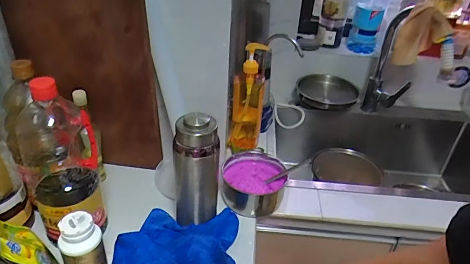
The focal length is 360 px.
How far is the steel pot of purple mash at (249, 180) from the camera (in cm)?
75.7
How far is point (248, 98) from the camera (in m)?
0.839
